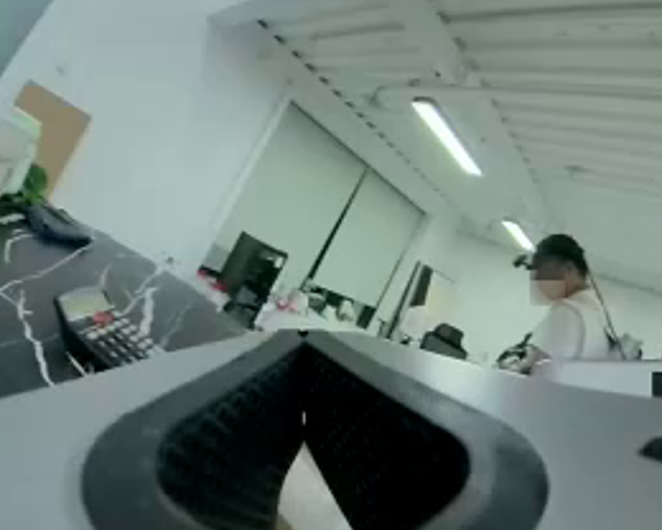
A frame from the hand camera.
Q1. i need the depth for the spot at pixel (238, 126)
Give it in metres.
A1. Depth: 3.479 metres.

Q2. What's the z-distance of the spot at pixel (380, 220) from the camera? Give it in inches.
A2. About 218.4 inches.

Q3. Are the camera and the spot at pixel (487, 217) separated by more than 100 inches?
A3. yes

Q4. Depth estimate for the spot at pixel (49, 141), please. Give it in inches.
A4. It's 98.3 inches away.

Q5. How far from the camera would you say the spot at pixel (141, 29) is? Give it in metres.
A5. Roughly 2.562 metres.

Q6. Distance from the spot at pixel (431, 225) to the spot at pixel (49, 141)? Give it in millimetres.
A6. approx 5237 millimetres

